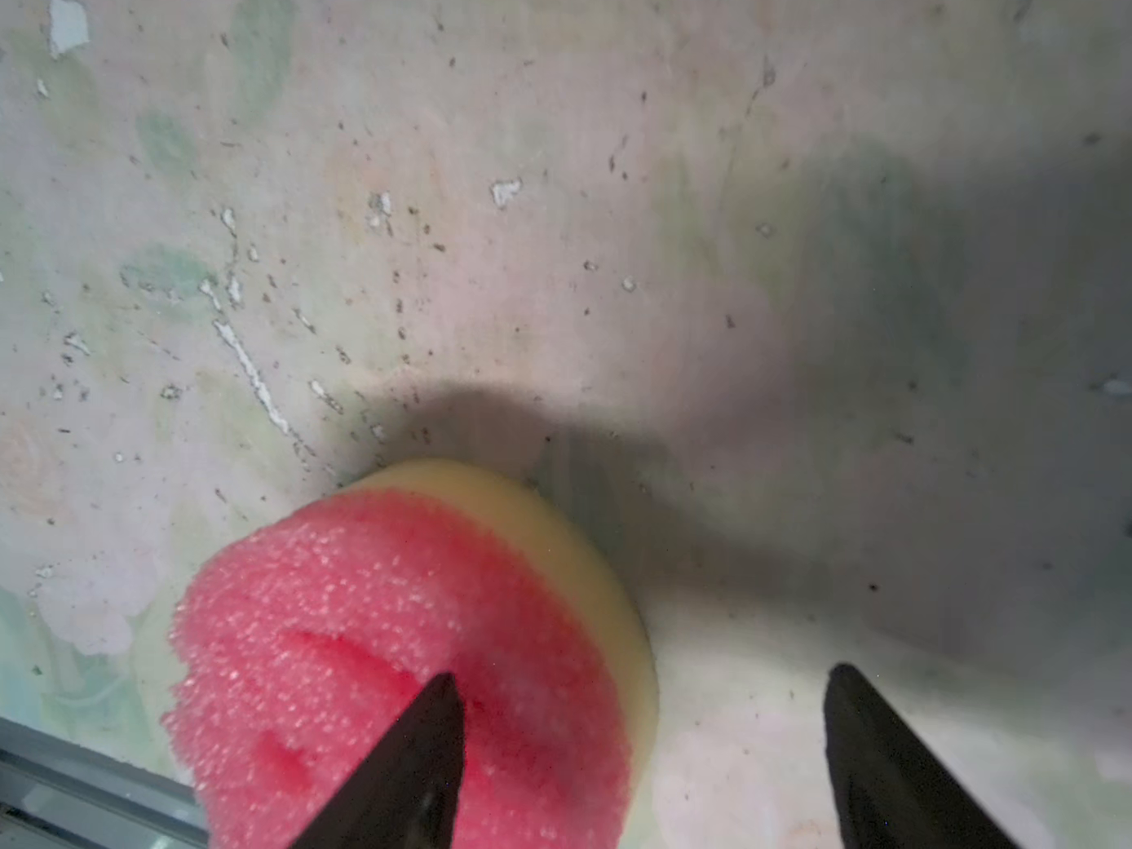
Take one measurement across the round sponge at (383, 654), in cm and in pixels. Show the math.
Physical size ≈ 10.0 cm
Endpoints: (177, 654), (652, 654)
Size in the image = 652 - 177 = 475 px
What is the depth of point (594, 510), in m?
0.122
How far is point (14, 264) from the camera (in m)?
0.165
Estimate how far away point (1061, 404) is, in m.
0.092
